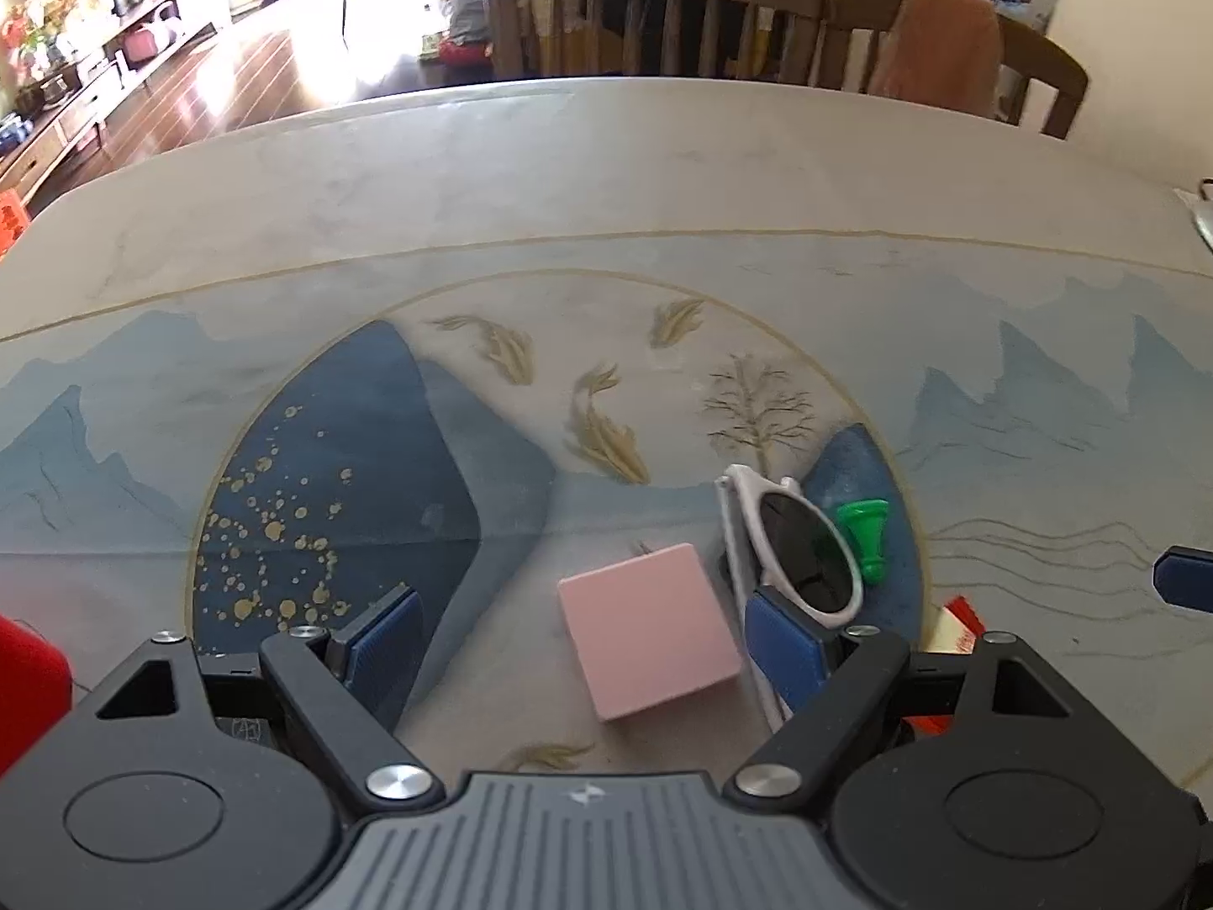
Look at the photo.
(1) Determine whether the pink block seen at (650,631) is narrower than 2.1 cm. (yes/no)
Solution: No
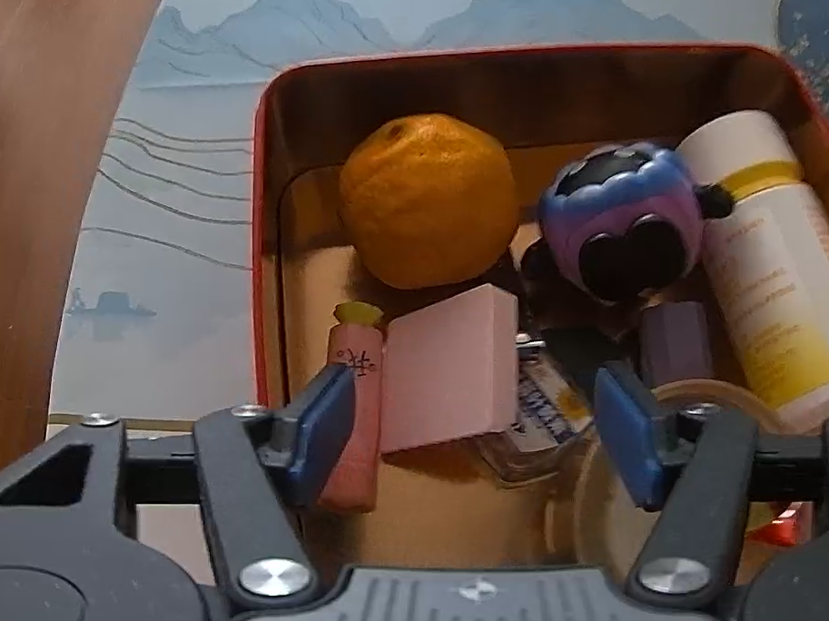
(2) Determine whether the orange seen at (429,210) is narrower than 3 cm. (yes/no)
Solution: No
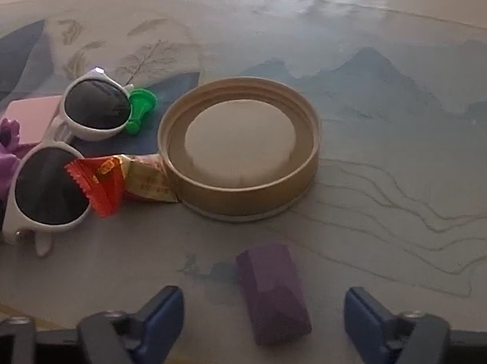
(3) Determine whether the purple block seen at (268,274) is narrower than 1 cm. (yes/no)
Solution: No
